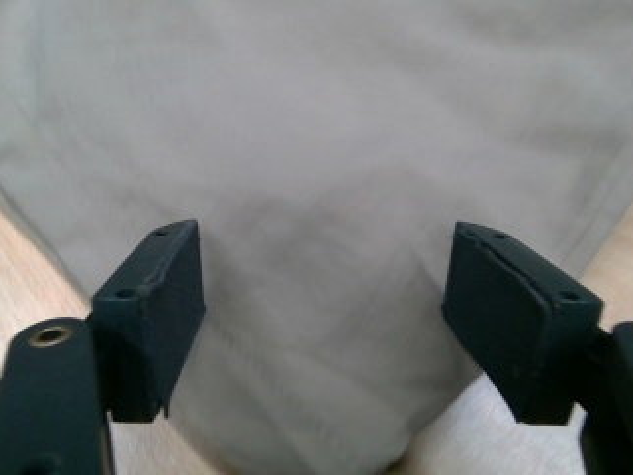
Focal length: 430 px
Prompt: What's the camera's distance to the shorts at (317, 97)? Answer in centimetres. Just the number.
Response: 15.0

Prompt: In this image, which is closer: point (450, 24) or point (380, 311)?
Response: point (380, 311)

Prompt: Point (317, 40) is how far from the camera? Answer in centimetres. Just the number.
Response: 16.6

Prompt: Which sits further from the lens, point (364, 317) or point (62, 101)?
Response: point (62, 101)

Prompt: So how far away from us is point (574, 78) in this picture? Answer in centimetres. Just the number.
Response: 16.4

